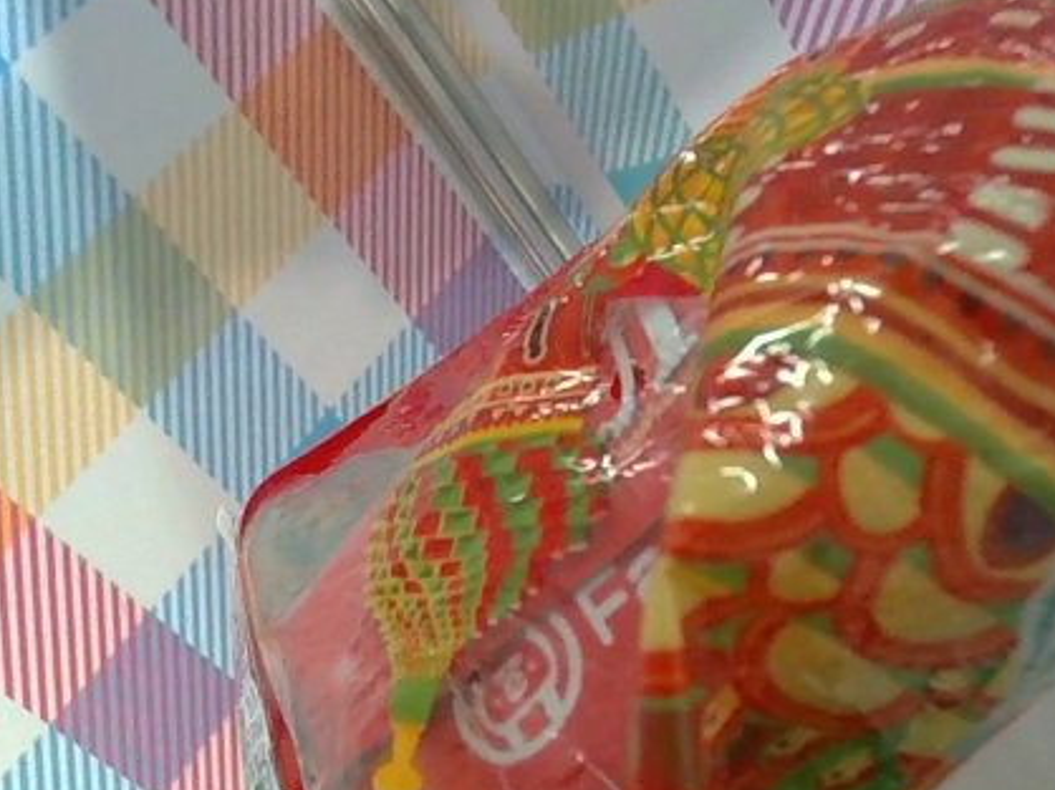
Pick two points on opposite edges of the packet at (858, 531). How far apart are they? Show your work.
Actual size: about 4.9 cm
Endpoints: (547, 281), (1045, 681)
Size in pixels = sqrt((1045 - 547)^2 + (681 - 281)^2) = 639 px
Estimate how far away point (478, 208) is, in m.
0.704
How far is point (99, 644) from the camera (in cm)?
59.6
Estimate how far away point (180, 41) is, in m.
0.576
